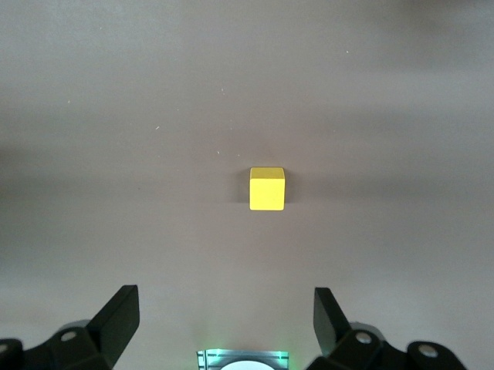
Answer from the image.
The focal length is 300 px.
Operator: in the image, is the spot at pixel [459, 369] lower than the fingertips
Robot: Yes.
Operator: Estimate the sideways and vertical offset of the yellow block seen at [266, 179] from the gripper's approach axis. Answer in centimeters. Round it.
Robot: It's 4 cm right and 4 cm up in the gripper's frame.
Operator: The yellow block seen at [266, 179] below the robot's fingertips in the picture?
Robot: No.
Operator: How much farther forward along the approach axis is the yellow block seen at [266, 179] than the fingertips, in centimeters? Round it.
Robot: 26 cm along the approach axis.
